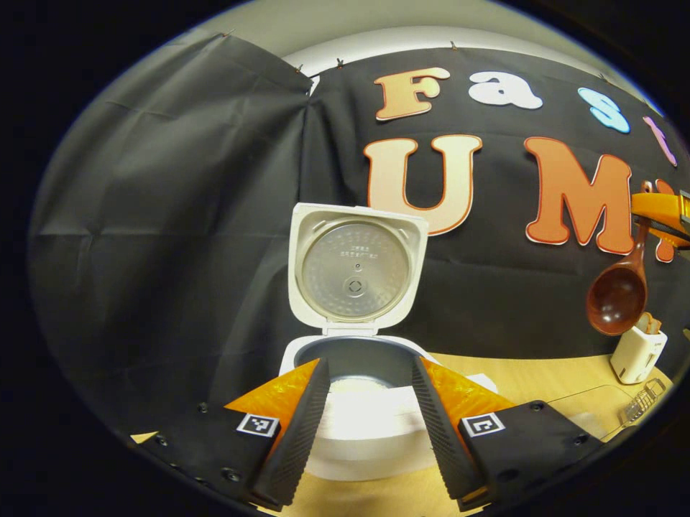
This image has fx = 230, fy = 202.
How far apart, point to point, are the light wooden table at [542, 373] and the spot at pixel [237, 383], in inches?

I'd say 37 inches.

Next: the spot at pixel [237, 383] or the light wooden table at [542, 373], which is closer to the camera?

The nearer one is the light wooden table at [542, 373].

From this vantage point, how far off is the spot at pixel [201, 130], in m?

I'd estimate 0.48 metres.

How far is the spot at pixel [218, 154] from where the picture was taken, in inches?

Depth: 22 inches.

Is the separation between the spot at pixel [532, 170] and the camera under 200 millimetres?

no

